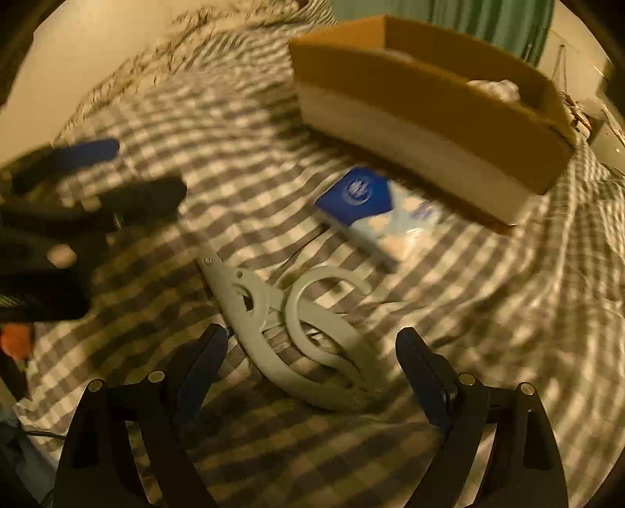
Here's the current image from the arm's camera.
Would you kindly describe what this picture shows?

A robot's black gripper fingers are in front of a pale grey-green scissor-like tool on a rumpled checked cloth, with a small blue-and-white packet and an open box behind it and another dark mechanical device at the left.

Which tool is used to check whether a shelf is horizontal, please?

A spirit level

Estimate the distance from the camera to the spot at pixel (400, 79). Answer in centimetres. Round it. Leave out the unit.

11

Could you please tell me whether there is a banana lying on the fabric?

No, there is no banana on the fabric.

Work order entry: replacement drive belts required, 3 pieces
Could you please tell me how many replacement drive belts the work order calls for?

The work order calls for 3 replacement drive belts.

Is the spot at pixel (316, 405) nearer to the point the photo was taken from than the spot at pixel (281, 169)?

Yes

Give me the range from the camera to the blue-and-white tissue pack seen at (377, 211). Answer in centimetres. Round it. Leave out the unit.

15

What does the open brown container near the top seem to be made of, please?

Cardboard

